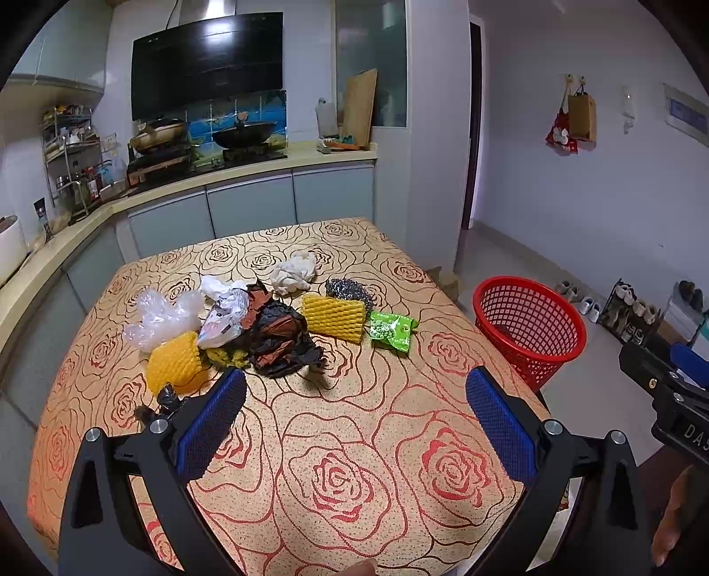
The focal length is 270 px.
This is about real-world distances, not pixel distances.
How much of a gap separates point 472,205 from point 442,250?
146.9cm

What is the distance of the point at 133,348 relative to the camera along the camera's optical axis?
0.293 m

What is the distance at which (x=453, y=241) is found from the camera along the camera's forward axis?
123.6cm

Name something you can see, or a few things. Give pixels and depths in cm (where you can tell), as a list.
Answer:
- clear plastic bag (160, 317)
- grey scrubber (350, 292): 33.1 cm
- white crumpled tissue (295, 272): 38.6 cm
- black crumpled wrapper (279, 339): 27.0 cm
- orange foam net (175, 361)
- green snack packet (392, 330): 30.7 cm

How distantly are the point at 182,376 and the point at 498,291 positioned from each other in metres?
0.497

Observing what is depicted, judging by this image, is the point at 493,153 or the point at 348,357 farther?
the point at 493,153

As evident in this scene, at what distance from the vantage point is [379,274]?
442 millimetres

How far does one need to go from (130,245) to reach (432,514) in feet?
4.186

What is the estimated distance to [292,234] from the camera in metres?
0.585

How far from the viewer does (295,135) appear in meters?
1.411

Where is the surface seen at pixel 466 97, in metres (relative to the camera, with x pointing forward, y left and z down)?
(0.838, -0.464, -0.811)

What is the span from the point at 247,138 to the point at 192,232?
486 mm

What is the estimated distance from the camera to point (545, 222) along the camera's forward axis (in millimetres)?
1690

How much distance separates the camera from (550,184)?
5.032 ft

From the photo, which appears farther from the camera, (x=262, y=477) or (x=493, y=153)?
(x=493, y=153)

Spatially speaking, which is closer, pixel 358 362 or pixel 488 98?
pixel 358 362

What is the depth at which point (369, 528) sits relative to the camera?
0.489ft

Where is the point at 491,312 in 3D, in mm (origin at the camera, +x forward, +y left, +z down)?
(466, -257, 34)
